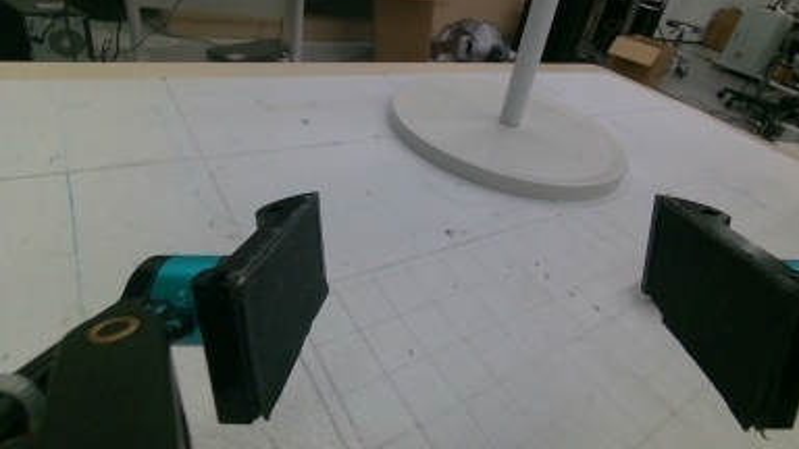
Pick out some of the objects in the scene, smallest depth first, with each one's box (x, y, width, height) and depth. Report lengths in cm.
- white round base stand: [391, 79, 237, 121]; 36.4 cm
- cardboard box: [608, 35, 66, 52]; 277.2 cm
- cardboard box: [703, 8, 40, 44]; 410.9 cm

